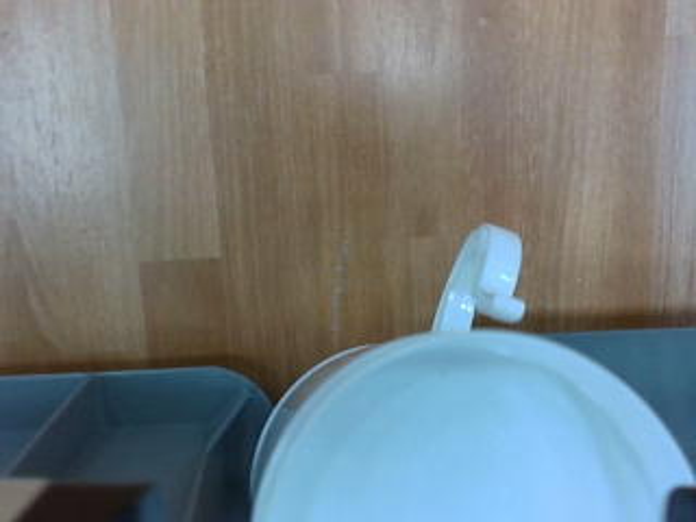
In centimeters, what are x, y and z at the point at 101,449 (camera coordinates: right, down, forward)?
(-7.8, 5.7, 20.2)

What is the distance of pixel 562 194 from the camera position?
225mm

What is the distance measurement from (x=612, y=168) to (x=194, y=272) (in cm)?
14.4

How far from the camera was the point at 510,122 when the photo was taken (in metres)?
0.22

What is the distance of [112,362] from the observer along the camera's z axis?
0.23 metres

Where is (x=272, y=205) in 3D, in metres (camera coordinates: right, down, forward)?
(-0.029, -0.018, 0.220)

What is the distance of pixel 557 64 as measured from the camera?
216mm

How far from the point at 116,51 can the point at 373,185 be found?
90 mm

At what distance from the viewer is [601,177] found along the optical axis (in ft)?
0.74

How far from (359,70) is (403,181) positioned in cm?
3.8

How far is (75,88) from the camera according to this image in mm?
209

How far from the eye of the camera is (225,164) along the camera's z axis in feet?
0.71

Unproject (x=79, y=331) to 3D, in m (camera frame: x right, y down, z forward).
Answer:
(-0.094, 0.024, 0.225)

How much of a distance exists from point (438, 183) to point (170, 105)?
90mm

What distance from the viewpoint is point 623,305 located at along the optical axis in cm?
23.4

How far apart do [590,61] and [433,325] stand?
100 millimetres

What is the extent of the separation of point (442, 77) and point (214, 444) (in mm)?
137

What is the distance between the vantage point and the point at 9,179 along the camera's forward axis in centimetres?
21.3
